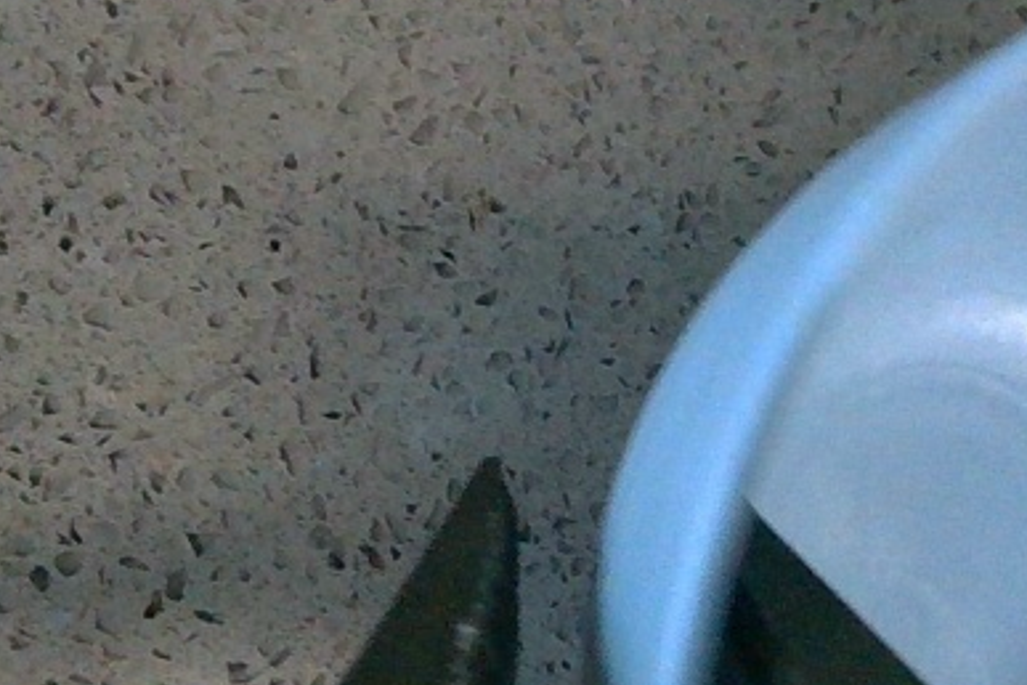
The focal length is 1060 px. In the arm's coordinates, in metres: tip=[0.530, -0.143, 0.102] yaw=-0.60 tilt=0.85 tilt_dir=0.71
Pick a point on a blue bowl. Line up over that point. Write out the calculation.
Blue bowl: pixel (1017, 495)
Where the gripper would land: (577, 496)
Error right in the image ≈ 0.066 m
Error up in the image ≈ 0.004 m
Image right, in the arm's axes = (cos(yaw), sin(yaw)) = (cos(-0.60), sin(-0.60)) = (0.825, -0.565)
Image up, in the arm's axes = (-sin(yaw), cos(yaw)) = (0.565, 0.825)
Move = error right · image right + error up · image up = 0.066 · (0.825, -0.565) + 0.004 · (0.565, 0.825) = (0.057, -0.034) m
Goal = tip + move = (0.530, -0.143) + (0.057, -0.034) = (0.587, -0.177) m
Length of the move = √(0.057² + (-0.034)²) = 0.066 m
Lined up before the move (within 0.02 m)? 0.066 ≥ 0.02, so no
